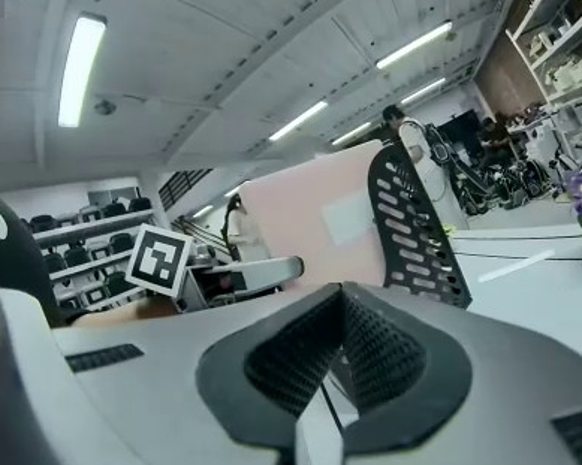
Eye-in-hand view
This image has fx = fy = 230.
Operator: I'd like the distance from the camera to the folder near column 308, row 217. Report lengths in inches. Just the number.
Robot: 11.8
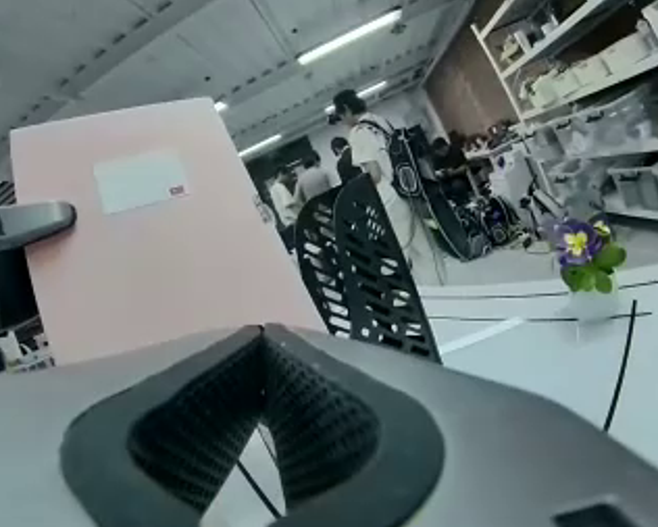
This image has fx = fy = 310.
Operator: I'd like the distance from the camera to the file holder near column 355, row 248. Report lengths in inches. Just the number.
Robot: 17.1
